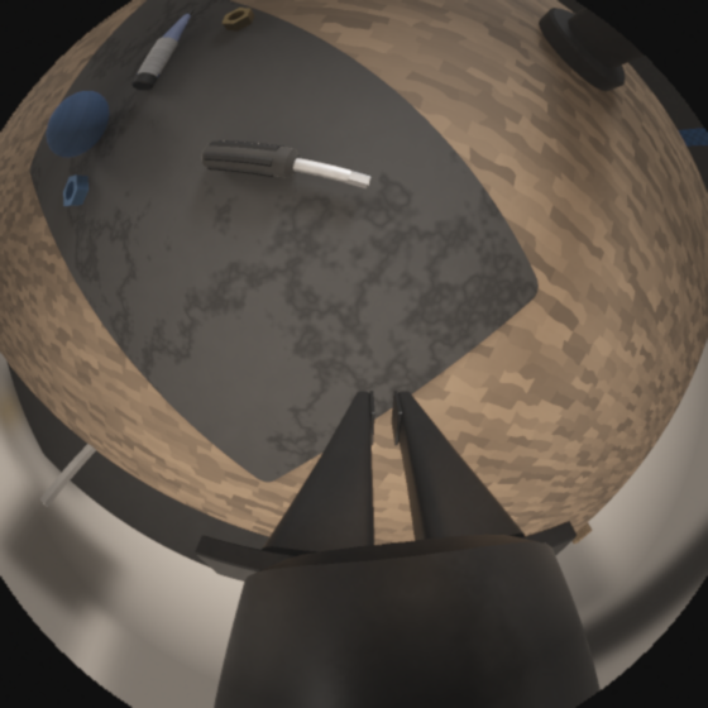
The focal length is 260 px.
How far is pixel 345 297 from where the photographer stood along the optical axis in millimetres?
140

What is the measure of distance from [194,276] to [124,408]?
17.2 cm

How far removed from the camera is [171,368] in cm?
16.0

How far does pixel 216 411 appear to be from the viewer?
6.83 inches

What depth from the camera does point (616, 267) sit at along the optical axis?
0.123 m

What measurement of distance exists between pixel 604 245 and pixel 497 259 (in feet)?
0.363

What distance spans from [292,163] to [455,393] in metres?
0.169

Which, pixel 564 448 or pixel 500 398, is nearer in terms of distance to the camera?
pixel 500 398

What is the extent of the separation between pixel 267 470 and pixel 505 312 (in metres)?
0.216

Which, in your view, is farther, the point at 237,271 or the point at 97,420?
the point at 97,420

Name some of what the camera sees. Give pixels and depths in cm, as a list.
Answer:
- screwdriver (272, 162): 9.7 cm

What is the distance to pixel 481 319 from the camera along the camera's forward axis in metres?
0.144

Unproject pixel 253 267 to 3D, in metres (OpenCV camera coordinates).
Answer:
(-0.057, -0.049, 0.134)

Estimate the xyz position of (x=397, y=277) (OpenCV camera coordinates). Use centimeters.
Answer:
(2.4, -4.2, 13.6)

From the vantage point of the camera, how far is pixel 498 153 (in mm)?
104

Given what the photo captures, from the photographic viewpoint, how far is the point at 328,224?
0.125 meters

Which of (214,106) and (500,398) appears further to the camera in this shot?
(500,398)

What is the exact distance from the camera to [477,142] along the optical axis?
103 millimetres
